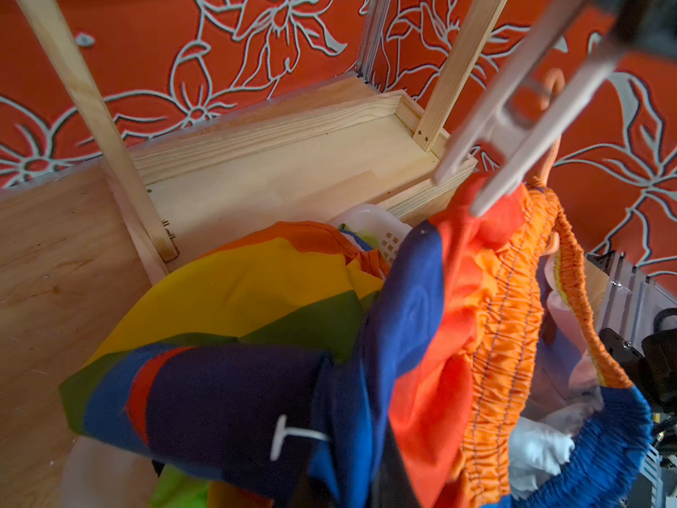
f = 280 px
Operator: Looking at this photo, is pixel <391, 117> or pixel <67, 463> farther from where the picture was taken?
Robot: Pixel <391, 117>.
